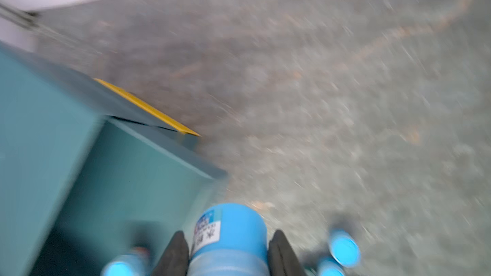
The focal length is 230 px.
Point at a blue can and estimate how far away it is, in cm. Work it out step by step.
Location: (228, 263)
Edge pixels: (189, 264), (267, 264)
Size in the image = 267 - 189 = 78 px
Actual size: about 2.6 cm
Distance from the camera = focal length * actual size / size in the image = 230 * 2.6 / 78 = 7.7 cm
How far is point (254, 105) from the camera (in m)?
0.394
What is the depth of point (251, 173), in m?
0.377
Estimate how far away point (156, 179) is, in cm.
25.4
